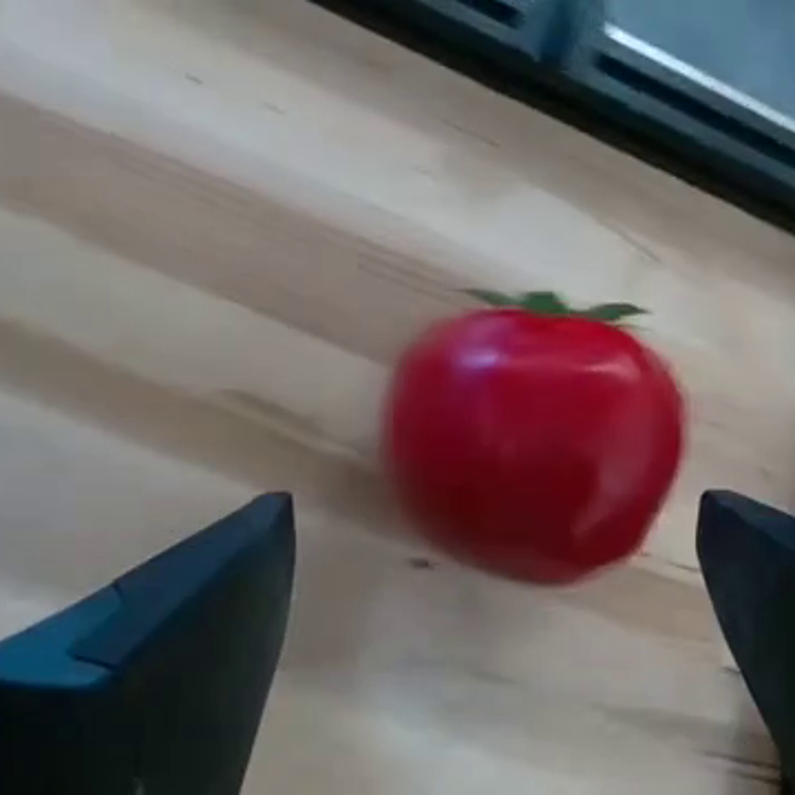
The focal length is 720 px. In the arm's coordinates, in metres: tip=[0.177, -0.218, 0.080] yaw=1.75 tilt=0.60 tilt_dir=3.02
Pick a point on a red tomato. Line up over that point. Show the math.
Red tomato: at (537, 438)
Going straight down, the gripper lands at: (441, 532)
Gap right in the image ≈ 0.019 m
Gap up in the image ≈ 0.020 m
Image right, in the arm's axes = (cos(yaw), sin(yaw)) = (cos(1.75), sin(1.75)) = (-0.178, 0.984)
Image up, in the arm's axes = (-sin(yaw), cos(yaw)) = (-0.984, -0.178)
Move = gap right · image right + gap up · image up = 0.019 · (-0.178, 0.984) + 0.020 · (-0.984, -0.178) = (-0.023, 0.015) m
New position = tip + move = (0.177, -0.218) + (-0.023, 0.015) = (0.154, -0.203) m
Distance to move = √((-0.023)² + 0.015²) = 0.027 m
Lined up before moving (within 0.02 m)? 0.027 ≥ 0.02, so no
